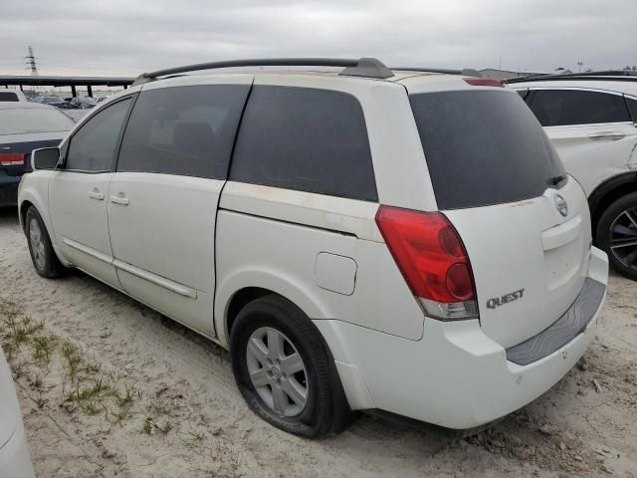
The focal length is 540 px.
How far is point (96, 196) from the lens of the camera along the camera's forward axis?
12.0 feet

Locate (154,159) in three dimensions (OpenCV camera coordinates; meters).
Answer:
(-0.99, -0.48, 3.24)

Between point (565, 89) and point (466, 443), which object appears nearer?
point (466, 443)

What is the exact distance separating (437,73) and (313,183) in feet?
2.97

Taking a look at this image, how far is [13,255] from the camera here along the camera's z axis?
5766mm

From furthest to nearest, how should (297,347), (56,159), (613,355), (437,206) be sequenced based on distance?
(56,159), (613,355), (297,347), (437,206)

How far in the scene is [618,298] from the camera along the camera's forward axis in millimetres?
4293

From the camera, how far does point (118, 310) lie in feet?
13.8

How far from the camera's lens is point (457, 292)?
2016 mm

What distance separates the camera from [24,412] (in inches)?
113

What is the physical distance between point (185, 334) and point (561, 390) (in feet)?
7.97

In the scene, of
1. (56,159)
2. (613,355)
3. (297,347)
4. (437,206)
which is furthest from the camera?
(56,159)

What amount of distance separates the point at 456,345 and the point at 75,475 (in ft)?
5.91

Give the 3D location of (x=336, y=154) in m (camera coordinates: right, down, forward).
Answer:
(0.08, -0.36, 2.32)

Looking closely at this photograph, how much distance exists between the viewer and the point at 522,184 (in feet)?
7.85

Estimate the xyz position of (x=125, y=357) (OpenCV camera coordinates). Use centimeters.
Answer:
(-125, 76, 348)

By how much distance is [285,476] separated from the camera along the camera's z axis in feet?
7.90

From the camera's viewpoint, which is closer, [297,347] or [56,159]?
[297,347]

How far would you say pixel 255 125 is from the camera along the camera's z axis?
2705 mm

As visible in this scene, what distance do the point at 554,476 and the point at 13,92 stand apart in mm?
16977

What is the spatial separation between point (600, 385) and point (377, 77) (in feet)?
7.11

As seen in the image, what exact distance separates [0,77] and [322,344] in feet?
169

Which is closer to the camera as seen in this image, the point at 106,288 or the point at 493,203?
the point at 493,203
